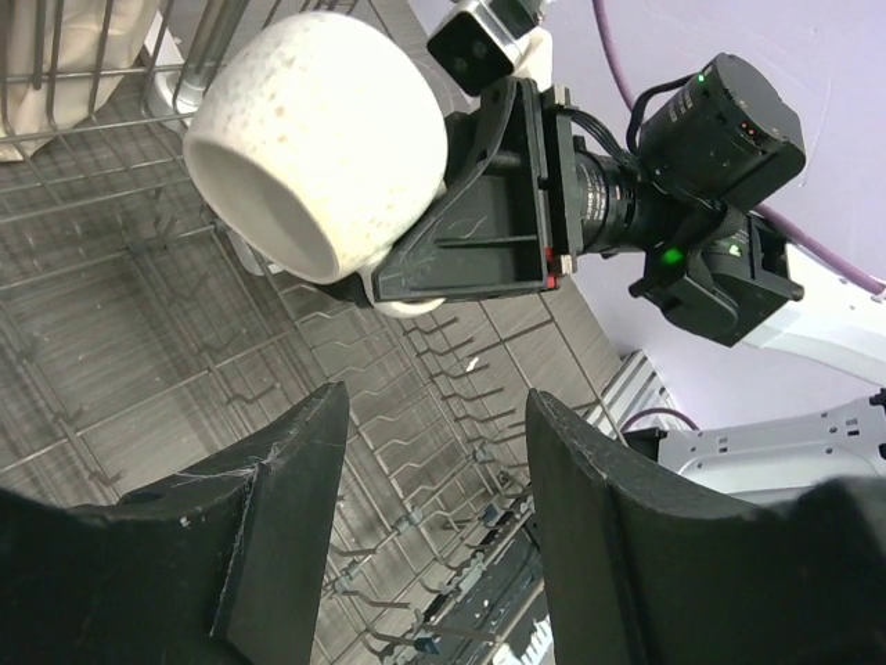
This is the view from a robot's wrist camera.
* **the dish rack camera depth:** 16.8 inches
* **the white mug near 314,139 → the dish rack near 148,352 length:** 12.6 inches
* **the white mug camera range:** 7.2 inches
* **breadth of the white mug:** 3.5 inches
